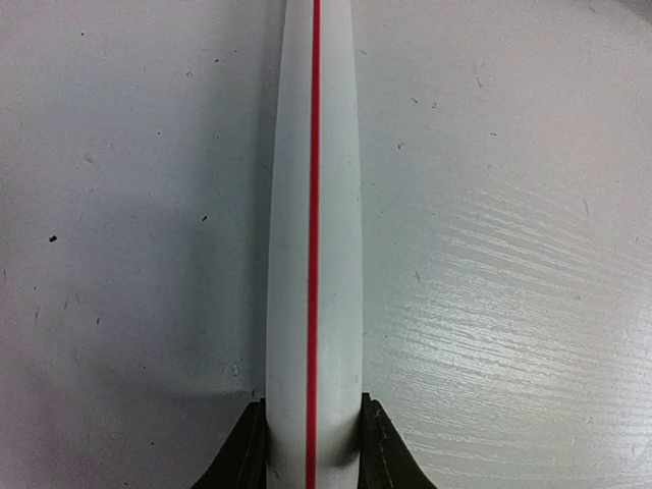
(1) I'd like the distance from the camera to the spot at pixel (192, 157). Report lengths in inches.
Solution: around 4.7 in
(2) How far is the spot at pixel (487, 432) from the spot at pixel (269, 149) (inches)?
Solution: around 4.8 in
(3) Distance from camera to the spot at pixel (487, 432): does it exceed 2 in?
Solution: yes
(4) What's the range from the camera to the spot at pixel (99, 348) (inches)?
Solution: around 4.1 in
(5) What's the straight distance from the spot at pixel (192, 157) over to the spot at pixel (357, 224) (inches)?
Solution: around 2.5 in
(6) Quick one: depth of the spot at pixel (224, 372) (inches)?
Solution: around 4.0 in
